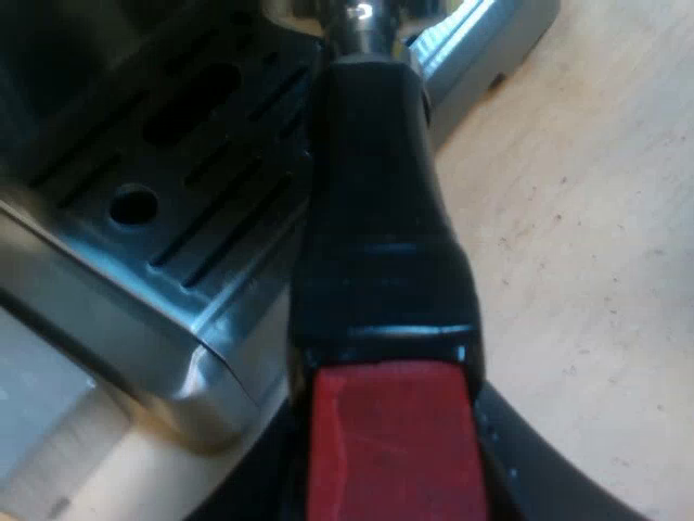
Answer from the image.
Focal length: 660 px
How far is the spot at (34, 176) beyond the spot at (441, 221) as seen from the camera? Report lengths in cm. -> Approximately 17 centimetres
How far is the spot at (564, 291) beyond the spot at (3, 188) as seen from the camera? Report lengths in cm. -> Approximately 5 centimetres
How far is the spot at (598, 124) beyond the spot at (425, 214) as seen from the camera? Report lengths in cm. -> Approximately 28 centimetres
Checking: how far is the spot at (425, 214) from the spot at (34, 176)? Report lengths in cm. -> Approximately 22 centimetres
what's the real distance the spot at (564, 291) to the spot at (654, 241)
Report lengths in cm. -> Approximately 6 centimetres
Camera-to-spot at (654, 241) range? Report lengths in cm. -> Approximately 33 centimetres
